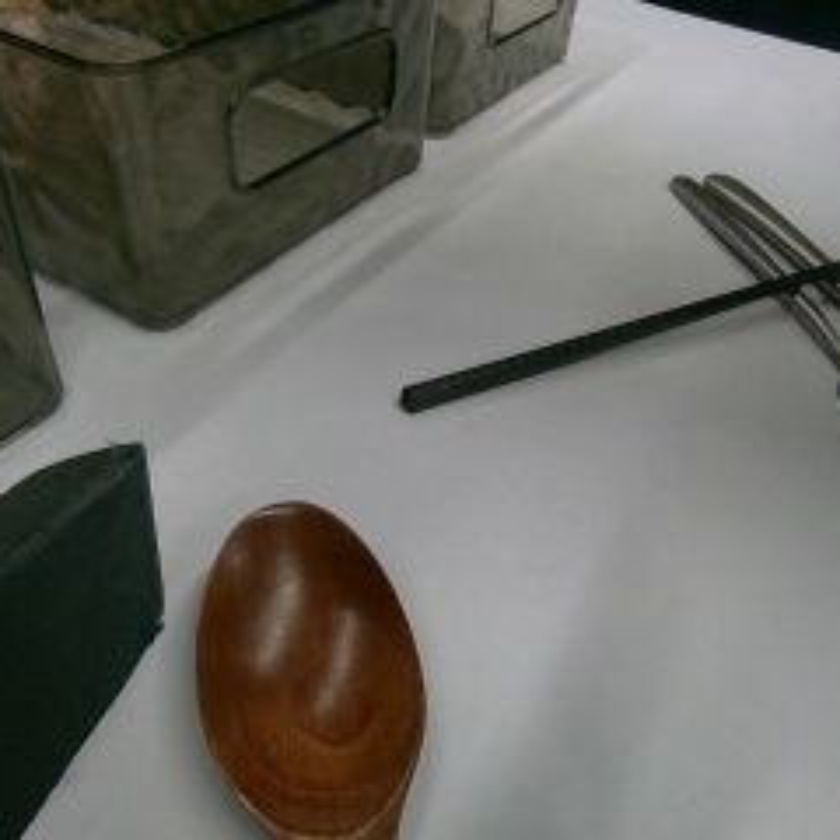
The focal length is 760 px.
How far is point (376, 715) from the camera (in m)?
0.14
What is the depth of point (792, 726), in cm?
16.3
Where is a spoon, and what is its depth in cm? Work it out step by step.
Location: (306, 649)
Endpoints: (197, 670), (418, 670)
Apparent size = 418 - 197 = 221 px
Physical size ≈ 4.2 cm
Depth = focal length × physical size / apparent size = 760 × 4.2 / 221 = 14.4 cm
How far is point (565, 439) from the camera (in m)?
0.22
